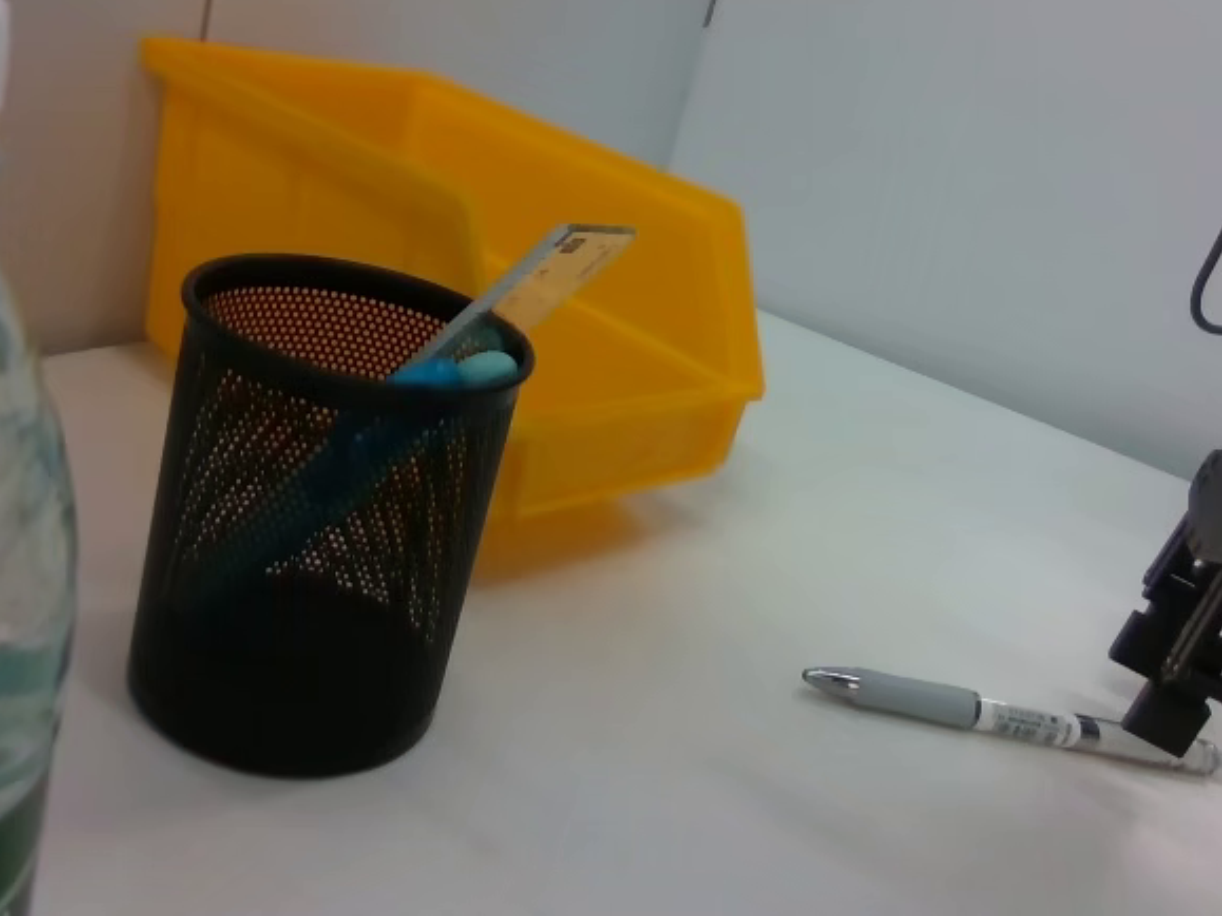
The pen holder at (x=323, y=488) — depth, in inches? Just the number.
=> 11.0
How long is the pen holder at (x=323, y=488), as best you can tell, in inches? Just the number.
=> 5.1
What's the pen holder at (x=323, y=488)'s width, in inches? Just the number.
=> 3.0
